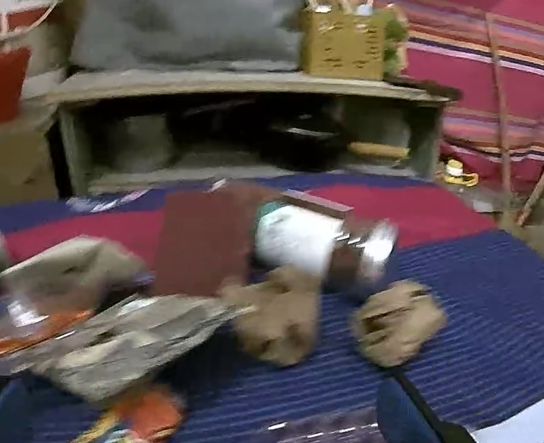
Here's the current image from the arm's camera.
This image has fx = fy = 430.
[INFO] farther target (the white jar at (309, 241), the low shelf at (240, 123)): The low shelf.
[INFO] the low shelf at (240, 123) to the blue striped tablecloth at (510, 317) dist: 72.8 centimetres.
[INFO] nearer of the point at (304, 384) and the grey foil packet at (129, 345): The grey foil packet at (129, 345).
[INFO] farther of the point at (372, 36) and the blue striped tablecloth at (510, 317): The point at (372, 36).
